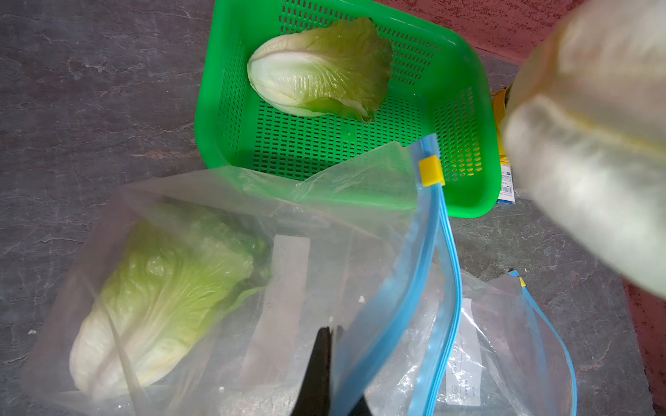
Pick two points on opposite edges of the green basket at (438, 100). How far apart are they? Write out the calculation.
Actual size ≈ 37.3 cm
Edge pixels: (204, 66), (494, 124)
Apparent size = √((494 − 204)² + (124 − 66)²) = 296 px
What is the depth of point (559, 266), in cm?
45.4
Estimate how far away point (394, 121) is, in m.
0.403
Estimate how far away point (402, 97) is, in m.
0.420
